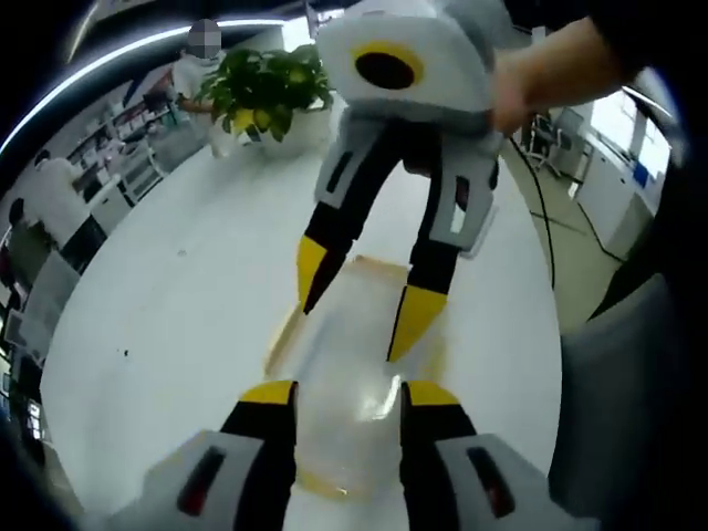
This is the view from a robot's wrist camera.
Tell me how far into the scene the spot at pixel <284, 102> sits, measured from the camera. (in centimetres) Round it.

39 cm

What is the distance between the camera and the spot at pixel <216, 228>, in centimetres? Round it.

38 cm

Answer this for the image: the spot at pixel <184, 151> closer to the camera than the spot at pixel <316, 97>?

no

